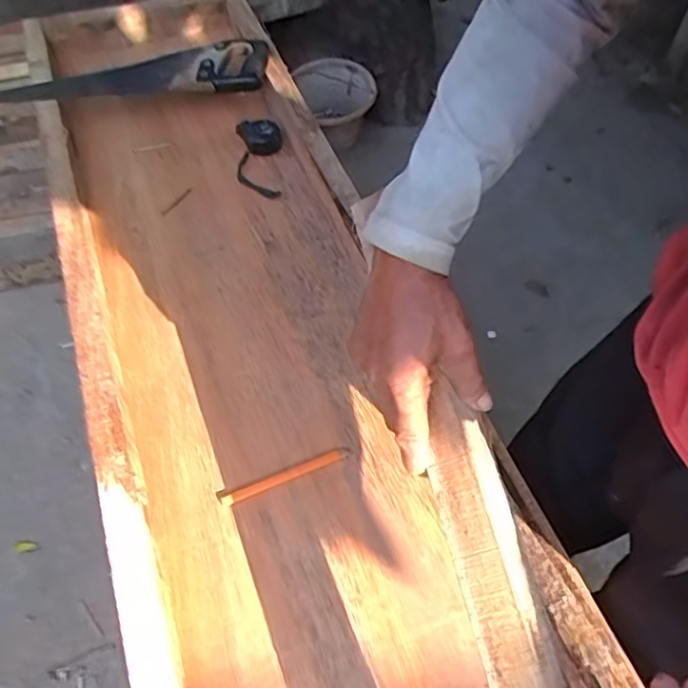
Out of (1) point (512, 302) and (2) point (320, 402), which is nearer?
(2) point (320, 402)

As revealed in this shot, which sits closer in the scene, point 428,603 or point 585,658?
point 585,658

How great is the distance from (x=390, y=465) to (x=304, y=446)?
0.101 metres

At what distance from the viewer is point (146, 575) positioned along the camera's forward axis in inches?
23.16

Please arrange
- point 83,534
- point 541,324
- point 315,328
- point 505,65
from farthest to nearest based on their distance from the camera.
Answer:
point 541,324 → point 83,534 → point 315,328 → point 505,65

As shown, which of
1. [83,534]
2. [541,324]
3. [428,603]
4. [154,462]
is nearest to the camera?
[428,603]

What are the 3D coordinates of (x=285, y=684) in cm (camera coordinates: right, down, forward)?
(-5.5, 31.8, 56.7)

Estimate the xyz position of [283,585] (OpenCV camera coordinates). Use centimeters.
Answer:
(-6.2, 24.8, 62.5)

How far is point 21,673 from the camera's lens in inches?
40.35

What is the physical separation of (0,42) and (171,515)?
1.569 m

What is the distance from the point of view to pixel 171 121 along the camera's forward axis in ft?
3.302

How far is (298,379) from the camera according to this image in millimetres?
764

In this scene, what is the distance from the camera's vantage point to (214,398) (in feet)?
2.422

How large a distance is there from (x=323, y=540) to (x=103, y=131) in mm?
736

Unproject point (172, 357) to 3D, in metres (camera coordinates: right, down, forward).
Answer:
(-0.217, 0.017, 0.778)

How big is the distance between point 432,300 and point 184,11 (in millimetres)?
1011

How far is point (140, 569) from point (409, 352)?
36.3 centimetres

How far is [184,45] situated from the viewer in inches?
48.64

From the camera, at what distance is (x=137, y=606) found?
56.8 cm

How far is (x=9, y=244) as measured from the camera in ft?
4.944

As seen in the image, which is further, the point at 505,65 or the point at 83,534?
the point at 83,534

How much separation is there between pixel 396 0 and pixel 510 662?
173.7 centimetres

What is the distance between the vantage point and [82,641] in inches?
41.31
